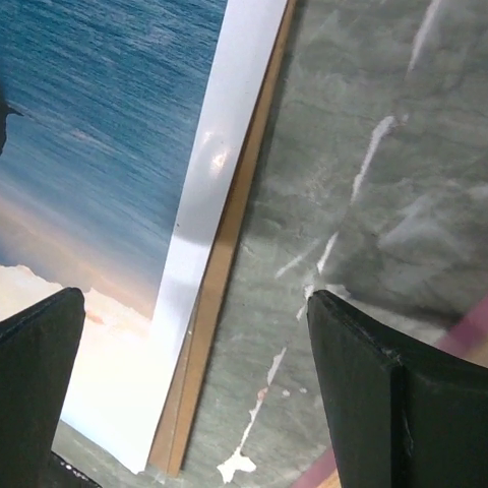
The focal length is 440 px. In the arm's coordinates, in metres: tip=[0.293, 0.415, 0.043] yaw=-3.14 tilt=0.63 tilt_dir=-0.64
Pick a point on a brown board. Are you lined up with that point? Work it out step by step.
Brown board: at (212, 295)
Going straight down, the gripper lands at: (234, 260)
Gap right in the picture ≈ -0.009 m
Gap up in the picture ≈ -0.020 m
Picture right, in the arm's axes = (cos(yaw), sin(yaw)) = (cos(-3.14), sin(-3.14)) = (-1.000, -0.002)
Picture up, in the arm's axes = (-sin(yaw), cos(yaw)) = (0.002, -1.000)
Move = gap right × picture right + gap up × picture up = -0.009 × (-1.000, -0.002) + (-0.020) × (0.002, -1.000) = (0.009, 0.020) m
Goal = tip + move = (0.293, 0.415) + (0.009, 0.020) = (0.302, 0.435) m
Length of the move = √(0.009² + 0.020²) = 0.022 m
Lined up (within 0.02 m)? 0.022 ≥ 0.02, so no
